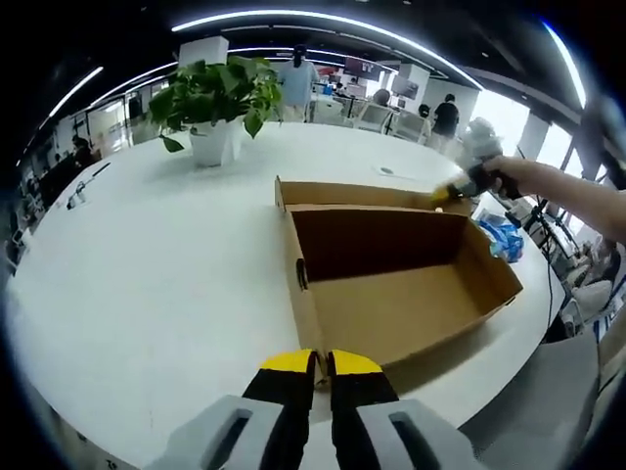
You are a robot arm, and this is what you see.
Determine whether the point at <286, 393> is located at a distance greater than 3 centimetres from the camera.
yes
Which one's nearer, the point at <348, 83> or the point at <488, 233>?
It looks like the point at <488, 233> is nearer.
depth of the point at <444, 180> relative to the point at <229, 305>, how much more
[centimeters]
Estimated 43.4 centimetres.
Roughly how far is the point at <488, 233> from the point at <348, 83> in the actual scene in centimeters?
Best guess: 333.9 centimetres.
